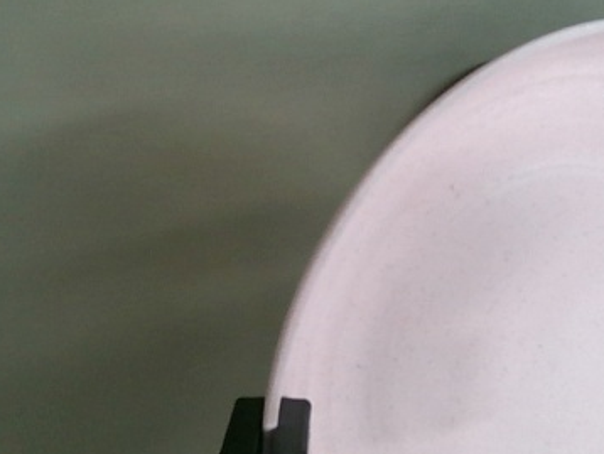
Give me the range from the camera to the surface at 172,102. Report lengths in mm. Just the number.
313

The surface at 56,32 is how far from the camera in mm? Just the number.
286

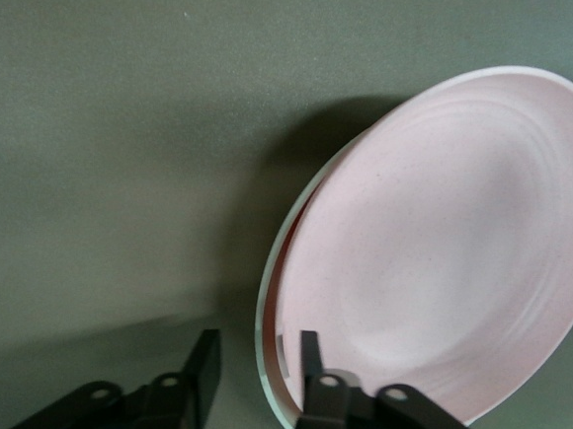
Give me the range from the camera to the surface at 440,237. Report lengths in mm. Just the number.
179

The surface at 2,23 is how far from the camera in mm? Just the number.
125

